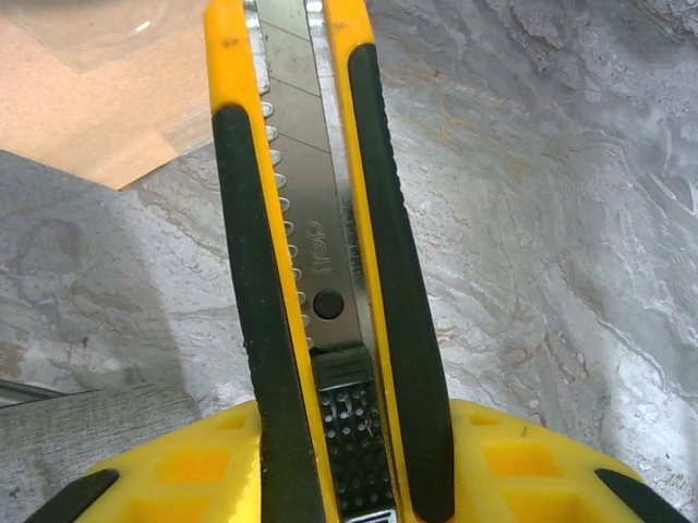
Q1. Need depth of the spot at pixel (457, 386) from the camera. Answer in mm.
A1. The estimated depth of the spot at pixel (457, 386) from the camera is 251 mm.

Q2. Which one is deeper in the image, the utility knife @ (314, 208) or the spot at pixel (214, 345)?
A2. Between the utility knife @ (314, 208) and the spot at pixel (214, 345), the one that lies farther from the camera is the spot at pixel (214, 345).

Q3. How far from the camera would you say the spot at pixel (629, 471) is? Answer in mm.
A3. The spot at pixel (629, 471) has a depth from the camera of 62 mm.

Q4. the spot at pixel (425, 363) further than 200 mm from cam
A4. No

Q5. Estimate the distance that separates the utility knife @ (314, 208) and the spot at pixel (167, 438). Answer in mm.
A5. The Euclidean distance from the utility knife @ (314, 208) to the spot at pixel (167, 438) measures 48 mm.

